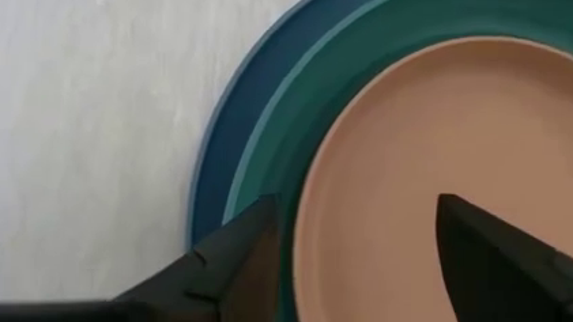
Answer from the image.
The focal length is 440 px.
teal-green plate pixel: (296, 132)
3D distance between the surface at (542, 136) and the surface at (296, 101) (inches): 4.9
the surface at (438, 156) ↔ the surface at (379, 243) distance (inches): 1.9
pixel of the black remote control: no black remote control in view
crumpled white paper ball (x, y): no crumpled white paper ball in this image
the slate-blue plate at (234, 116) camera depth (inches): 7.0
